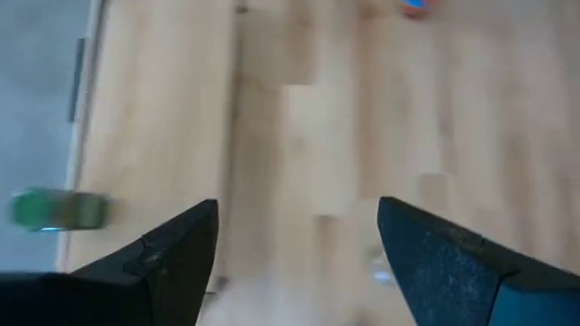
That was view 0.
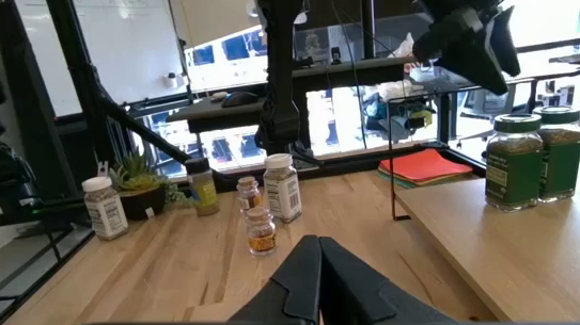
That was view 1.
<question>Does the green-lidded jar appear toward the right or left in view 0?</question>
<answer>left</answer>
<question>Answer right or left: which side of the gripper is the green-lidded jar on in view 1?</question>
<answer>right</answer>
